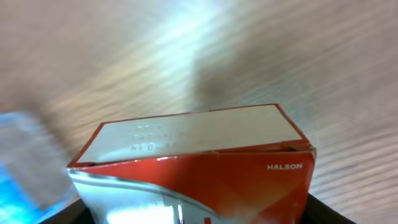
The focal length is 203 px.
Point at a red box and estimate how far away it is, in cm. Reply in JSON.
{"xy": [205, 168], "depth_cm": 5.7}
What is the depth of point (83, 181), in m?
0.06
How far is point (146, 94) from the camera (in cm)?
19.0
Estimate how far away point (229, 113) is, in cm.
7.8
